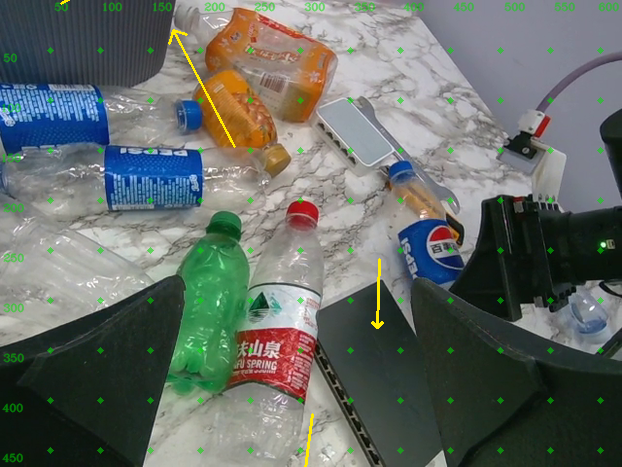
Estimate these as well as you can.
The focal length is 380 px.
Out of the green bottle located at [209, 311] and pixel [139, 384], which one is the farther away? The green bottle located at [209, 311].
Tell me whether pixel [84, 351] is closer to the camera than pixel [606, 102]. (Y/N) Y.
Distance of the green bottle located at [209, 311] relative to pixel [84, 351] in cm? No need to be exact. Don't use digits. Nineteen centimetres.
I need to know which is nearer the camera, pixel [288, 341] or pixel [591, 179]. Pixel [288, 341].
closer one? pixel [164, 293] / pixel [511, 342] Pixel [511, 342].
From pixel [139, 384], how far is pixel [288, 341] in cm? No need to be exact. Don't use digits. Eighteen centimetres.
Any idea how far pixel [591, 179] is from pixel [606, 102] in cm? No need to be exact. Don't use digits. Twelve centimetres.
